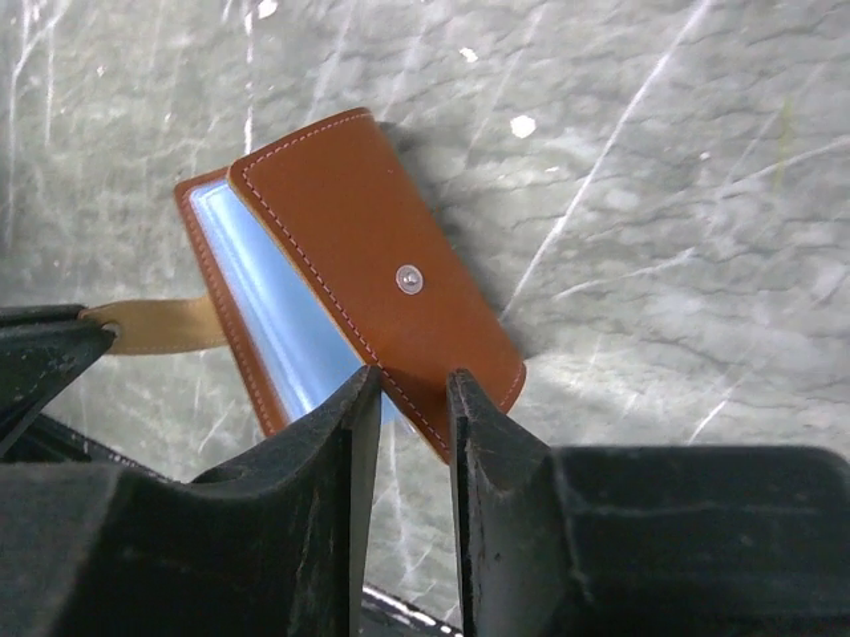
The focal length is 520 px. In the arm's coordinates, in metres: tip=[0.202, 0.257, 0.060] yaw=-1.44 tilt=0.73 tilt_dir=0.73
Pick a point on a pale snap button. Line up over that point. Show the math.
Pale snap button: at (409, 278)
Going straight down, the gripper lands at: (424, 373)
Offset right in the picture ≈ -0.011 m
Offset up in the picture ≈ 0.025 m
Picture right, in the arm's axes = (cos(yaw), sin(yaw)) = (cos(-1.44), sin(-1.44)) = (0.130, -0.991)
Picture up, in the arm's axes = (-sin(yaw), cos(yaw)) = (0.991, 0.130)
Move = offset right × picture right + offset up × picture up = -0.011 × (0.130, -0.991) + 0.025 × (0.991, 0.130) = (0.023, 0.014) m
New position = tip + move = (0.202, 0.257) + (0.023, 0.014) = (0.225, 0.271) m
Distance to move = √(0.023² + 0.014²) = 0.027 m
Lined up before the move (within 0.02 m)? 0.027 ≥ 0.02, so no
